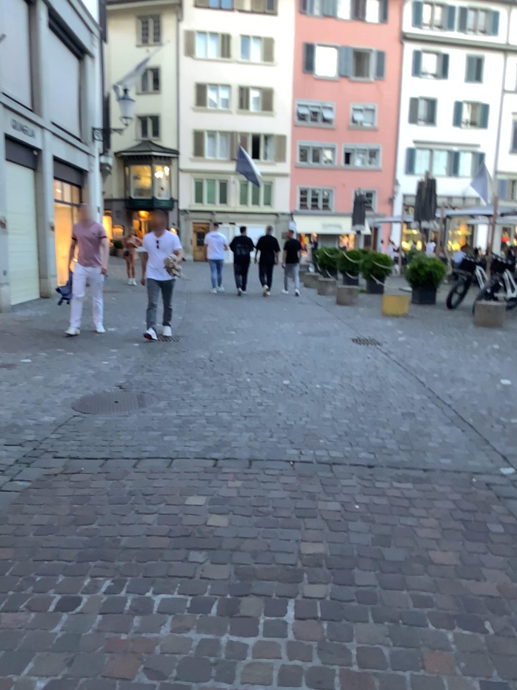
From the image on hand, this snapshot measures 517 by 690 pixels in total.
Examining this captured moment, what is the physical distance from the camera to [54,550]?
2.43 metres

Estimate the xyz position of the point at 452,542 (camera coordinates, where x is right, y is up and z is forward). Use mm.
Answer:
(853, -894, 2488)

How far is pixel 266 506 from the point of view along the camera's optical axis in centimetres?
280

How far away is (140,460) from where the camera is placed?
341 cm

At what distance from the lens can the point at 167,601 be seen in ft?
6.74

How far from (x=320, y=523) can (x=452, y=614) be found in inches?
29.9

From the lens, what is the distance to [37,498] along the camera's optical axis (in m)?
2.94

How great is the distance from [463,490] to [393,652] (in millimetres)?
1391

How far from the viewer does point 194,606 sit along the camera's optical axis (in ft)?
6.63

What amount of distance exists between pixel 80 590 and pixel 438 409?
3.18 metres

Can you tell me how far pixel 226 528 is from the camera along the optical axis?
2580 millimetres

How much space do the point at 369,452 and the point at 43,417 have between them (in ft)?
7.94

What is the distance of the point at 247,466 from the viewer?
3.33m

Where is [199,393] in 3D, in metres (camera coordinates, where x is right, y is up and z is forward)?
(-0.50, -0.48, 4.88)

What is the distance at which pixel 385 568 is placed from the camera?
2.26 m

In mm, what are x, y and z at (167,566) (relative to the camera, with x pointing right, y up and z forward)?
(-362, -914, 2275)
